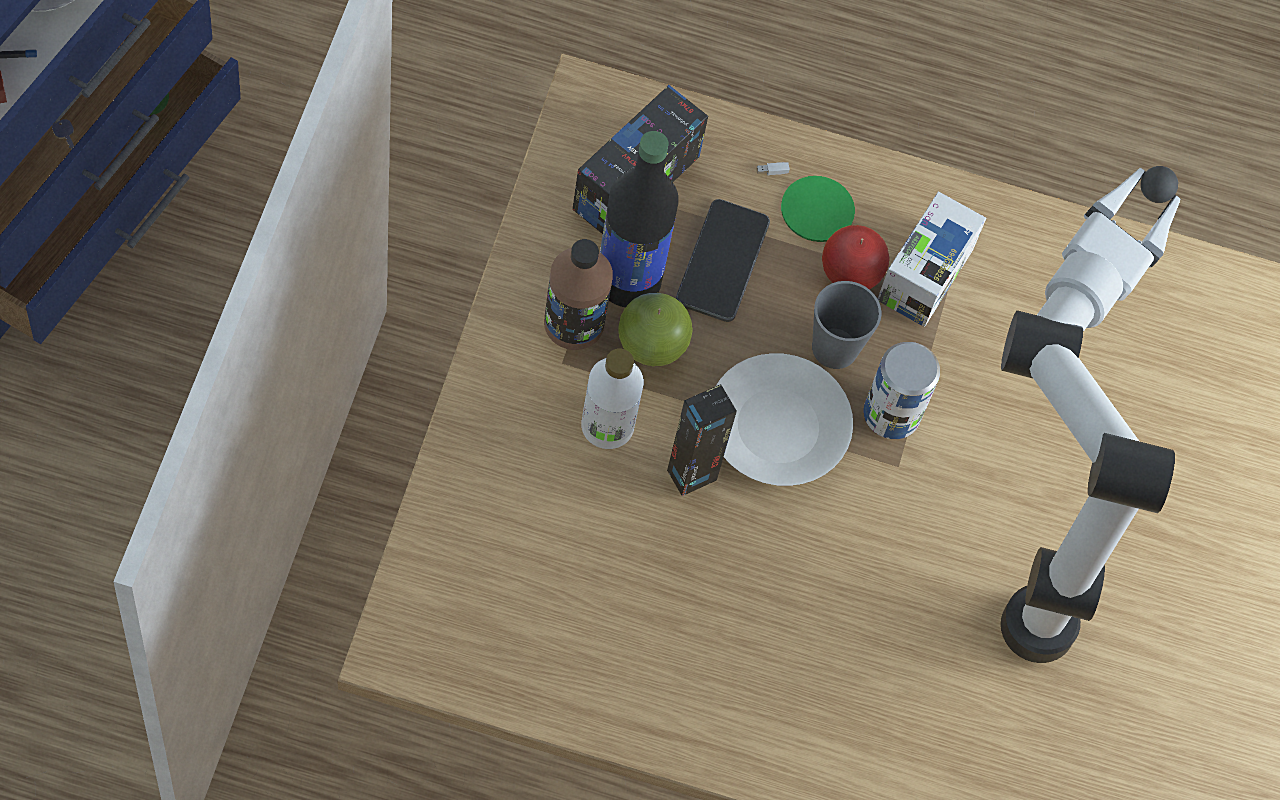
**Question:** how far away is point (608, 190) from the camera in this shot
Roughly is fine.
**Answer:** about 3.1 meters

**Question:** Of point (525, 123) and the plate at (786, 419), which lies nearer to the camera?
**Answer:** the plate at (786, 419)

**Question:** What distance separates the can at (901, 390) from the camera? Roughly is fine.
**Answer:** about 3.0 meters

**Question:** Can you estimate how far the bottle at (612, 400) is from the can at (901, 390)? Roughly is fine.
**Answer:** about 0.3 meters

**Question:** How far is point (833, 304) from me, looking through this camera? Roughly is fine.
**Answer:** about 3.1 meters

